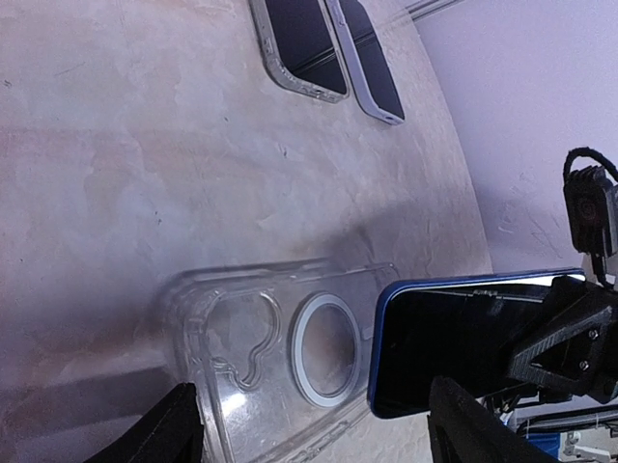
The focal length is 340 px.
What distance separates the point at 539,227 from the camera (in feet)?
1.948

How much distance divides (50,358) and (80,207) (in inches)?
1.71

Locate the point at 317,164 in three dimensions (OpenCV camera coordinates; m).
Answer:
(0.004, -0.037, 0.185)

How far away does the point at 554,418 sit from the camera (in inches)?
22.45

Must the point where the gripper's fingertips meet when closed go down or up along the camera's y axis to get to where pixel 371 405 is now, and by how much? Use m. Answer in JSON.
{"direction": "down", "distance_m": 0.030}

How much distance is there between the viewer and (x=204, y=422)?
9.8 centimetres

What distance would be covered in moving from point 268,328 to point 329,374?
46 millimetres

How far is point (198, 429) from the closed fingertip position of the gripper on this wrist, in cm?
4.0

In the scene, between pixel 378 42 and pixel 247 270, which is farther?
pixel 378 42

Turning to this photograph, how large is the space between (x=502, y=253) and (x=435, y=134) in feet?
1.164

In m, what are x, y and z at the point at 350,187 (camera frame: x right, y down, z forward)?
(0.025, -0.027, 0.208)

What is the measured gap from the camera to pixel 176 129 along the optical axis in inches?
4.60

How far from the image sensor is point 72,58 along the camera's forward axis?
85 millimetres

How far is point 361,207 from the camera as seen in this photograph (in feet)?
0.703

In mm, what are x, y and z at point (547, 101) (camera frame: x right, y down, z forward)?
(488, -268, 550)

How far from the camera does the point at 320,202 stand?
17.9 centimetres

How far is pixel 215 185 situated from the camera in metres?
0.127

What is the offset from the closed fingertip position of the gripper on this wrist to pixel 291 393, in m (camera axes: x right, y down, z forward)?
(-0.009, 0.017, 0.038)

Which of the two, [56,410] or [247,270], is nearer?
[56,410]

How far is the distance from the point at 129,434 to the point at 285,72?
0.563ft

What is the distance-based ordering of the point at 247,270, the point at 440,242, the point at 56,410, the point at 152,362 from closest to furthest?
1. the point at 56,410
2. the point at 152,362
3. the point at 247,270
4. the point at 440,242

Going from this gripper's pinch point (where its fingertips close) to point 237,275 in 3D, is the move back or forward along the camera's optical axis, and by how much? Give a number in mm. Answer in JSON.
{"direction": "forward", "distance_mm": 31}

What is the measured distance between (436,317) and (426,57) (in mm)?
617

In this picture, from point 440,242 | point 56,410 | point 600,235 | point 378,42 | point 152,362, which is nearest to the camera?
point 56,410

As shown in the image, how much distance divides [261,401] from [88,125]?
0.378 feet

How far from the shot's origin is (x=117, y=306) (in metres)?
0.087
